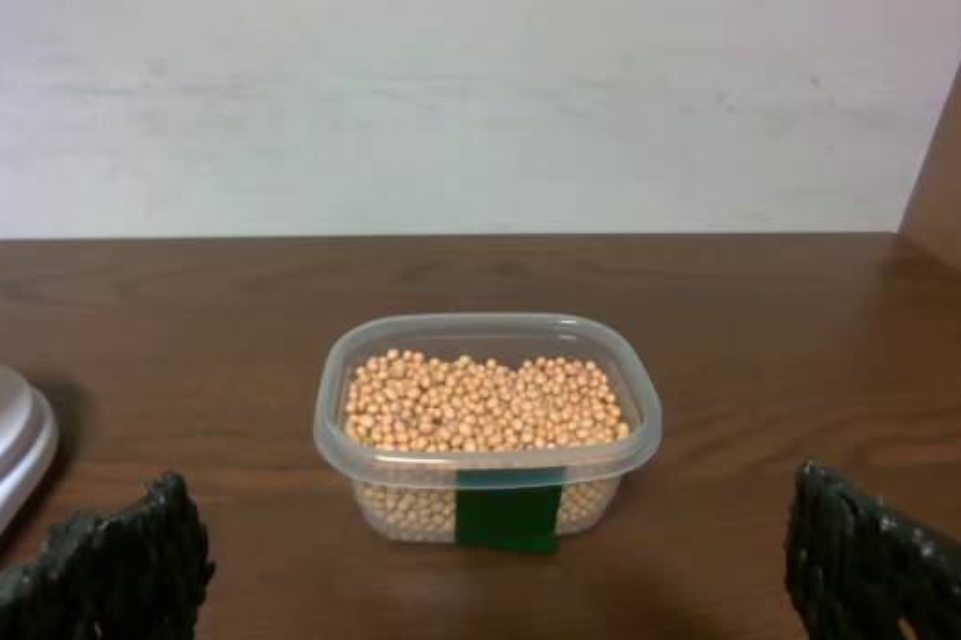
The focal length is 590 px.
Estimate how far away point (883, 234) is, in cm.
64.7
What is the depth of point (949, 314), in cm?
49.9
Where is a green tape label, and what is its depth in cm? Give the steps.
Location: (507, 516)
Opposite edges: (456, 511), (557, 511)
Size in the image = 557 - 456 = 101 px
Real size ≈ 4.5 cm
Distance from the camera = focal length × real size / size in the image = 590 × 4.5 / 101 = 26.3 cm
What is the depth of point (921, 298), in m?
0.520
